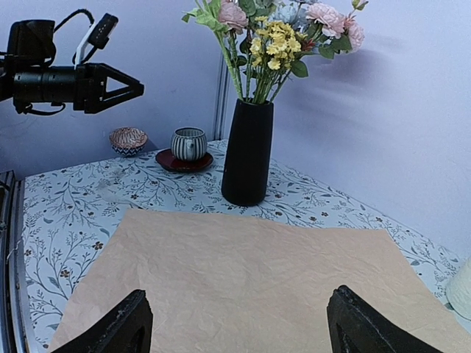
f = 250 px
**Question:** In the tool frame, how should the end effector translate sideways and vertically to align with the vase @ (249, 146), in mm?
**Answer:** 24 mm to the right, 65 mm down

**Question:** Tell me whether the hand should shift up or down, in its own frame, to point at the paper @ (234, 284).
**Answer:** down

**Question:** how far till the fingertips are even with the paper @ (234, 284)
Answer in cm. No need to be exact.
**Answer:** ~17 cm

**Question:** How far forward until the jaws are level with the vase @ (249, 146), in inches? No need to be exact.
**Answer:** ~15 in

